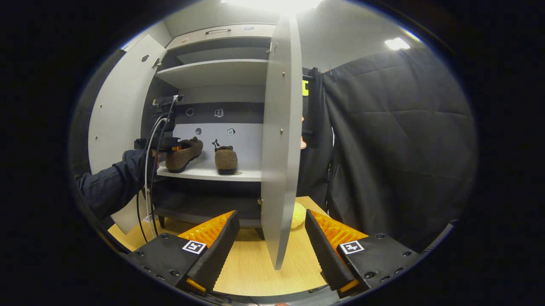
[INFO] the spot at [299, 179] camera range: 43.2 in
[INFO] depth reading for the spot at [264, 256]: 13.4 in
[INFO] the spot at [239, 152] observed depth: 25.9 in
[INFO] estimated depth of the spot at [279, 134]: 7.3 in
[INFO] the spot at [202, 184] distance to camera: 24.2 in
